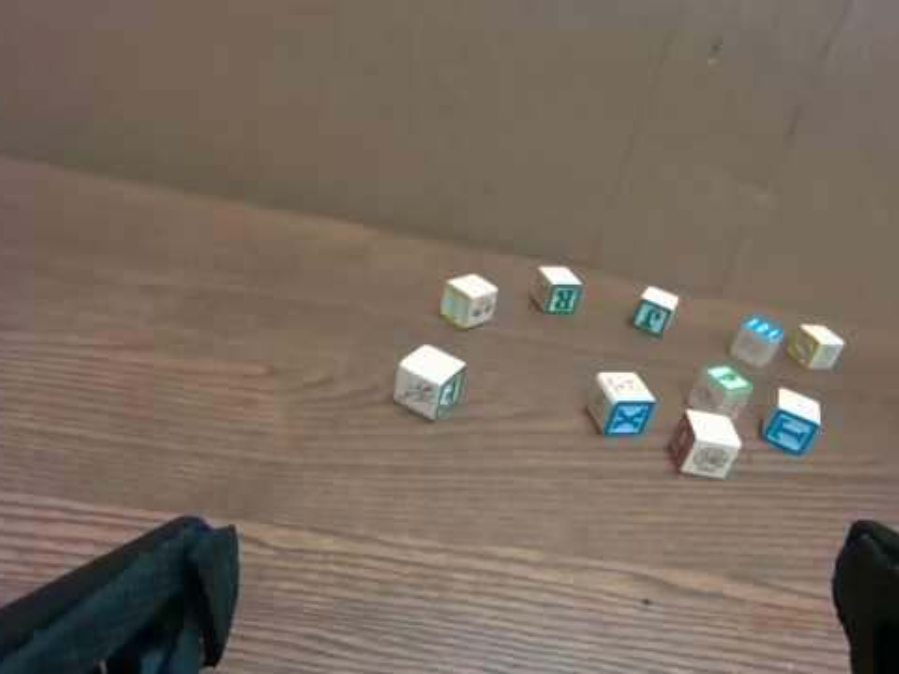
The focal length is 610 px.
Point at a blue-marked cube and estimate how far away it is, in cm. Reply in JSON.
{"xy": [795, 414], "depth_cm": 42.1}
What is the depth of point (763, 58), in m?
0.54
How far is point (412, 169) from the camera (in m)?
0.59
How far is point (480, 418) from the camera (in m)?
0.39
